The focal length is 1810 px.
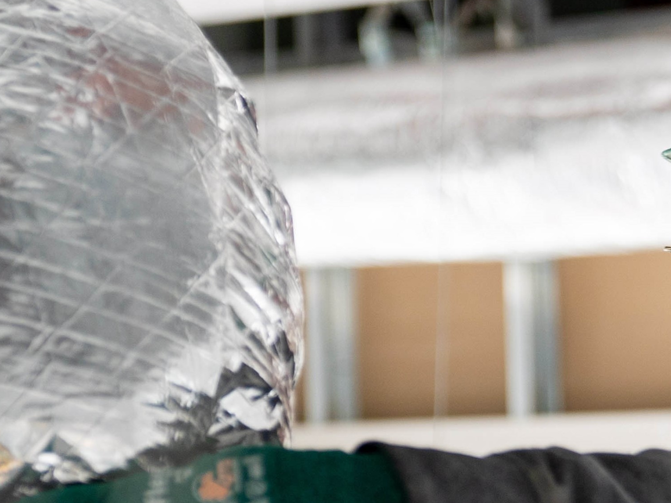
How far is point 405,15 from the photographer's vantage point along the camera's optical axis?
5722 mm

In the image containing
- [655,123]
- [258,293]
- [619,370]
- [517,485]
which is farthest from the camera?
[619,370]

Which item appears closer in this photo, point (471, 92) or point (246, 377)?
point (246, 377)

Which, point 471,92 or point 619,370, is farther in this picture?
point 619,370

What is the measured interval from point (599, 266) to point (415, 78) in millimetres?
1880

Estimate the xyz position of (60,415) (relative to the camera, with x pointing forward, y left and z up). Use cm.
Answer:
(85, 13, -8)

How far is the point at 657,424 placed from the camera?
17.4 feet

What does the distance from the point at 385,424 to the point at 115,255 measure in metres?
5.25

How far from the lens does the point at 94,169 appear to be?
0.91m

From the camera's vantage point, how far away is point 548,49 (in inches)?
154

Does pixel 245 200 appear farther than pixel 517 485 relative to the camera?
Yes

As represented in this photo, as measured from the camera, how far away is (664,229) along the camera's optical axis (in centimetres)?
383

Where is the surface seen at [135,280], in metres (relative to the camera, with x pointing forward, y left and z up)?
(0.89, 0.10, -0.01)

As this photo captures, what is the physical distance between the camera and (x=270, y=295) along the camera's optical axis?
972 mm

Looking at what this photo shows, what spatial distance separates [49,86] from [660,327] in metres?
4.80

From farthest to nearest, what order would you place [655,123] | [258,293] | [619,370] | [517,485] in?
[619,370] → [655,123] → [258,293] → [517,485]

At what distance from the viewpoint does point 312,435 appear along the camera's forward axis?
618 centimetres

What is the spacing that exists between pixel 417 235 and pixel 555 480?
3198mm

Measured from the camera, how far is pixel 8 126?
0.90 m

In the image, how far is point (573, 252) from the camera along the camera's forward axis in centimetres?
410

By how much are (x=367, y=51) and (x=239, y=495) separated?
4.81m

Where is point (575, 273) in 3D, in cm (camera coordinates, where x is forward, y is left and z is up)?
(577, -77, -7)

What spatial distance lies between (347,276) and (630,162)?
8.76 feet
